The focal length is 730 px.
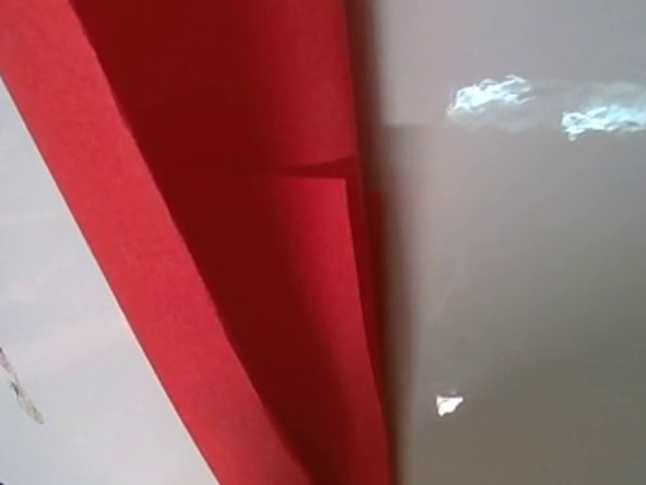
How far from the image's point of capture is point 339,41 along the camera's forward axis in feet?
0.227

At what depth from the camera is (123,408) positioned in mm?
114

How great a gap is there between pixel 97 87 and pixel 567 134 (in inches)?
1.76

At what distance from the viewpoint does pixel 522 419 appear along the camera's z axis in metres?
0.066

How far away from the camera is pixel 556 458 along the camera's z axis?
0.065m

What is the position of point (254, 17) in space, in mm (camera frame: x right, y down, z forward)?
(-6, -21, 70)

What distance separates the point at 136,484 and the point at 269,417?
50mm

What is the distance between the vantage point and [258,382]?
0.256ft

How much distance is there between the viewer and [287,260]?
7.5 centimetres

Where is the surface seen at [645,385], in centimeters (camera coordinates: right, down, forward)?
(2.5, 1.1, 5.9)

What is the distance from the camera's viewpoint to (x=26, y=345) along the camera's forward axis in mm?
135

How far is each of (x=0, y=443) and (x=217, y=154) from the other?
0.374ft

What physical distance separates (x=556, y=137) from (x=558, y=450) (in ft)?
0.088

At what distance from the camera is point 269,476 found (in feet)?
0.270
